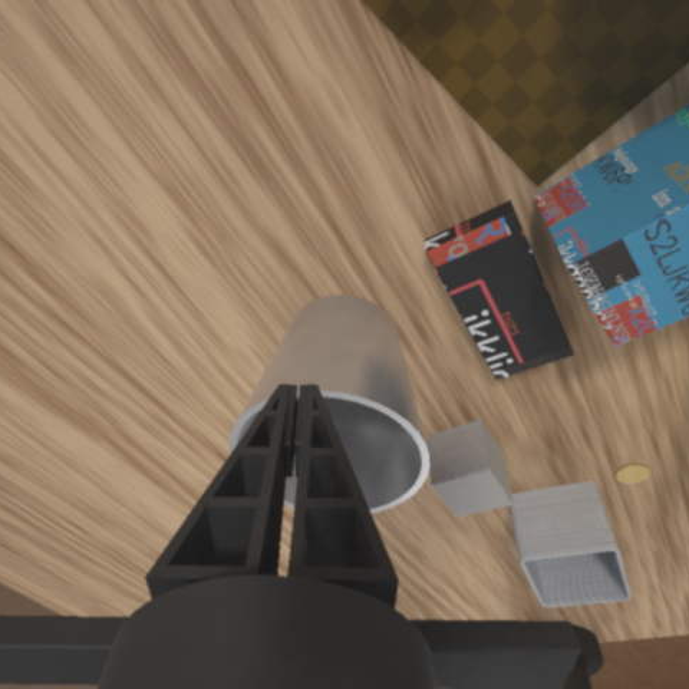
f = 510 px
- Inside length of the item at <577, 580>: 6.4 centimeters
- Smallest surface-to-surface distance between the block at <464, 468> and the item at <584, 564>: 4.3 centimeters
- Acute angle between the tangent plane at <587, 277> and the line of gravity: 89°
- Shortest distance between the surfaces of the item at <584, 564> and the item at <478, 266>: 11.8 centimeters
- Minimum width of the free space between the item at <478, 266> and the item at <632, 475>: 11.2 centimeters
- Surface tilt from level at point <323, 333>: 81°
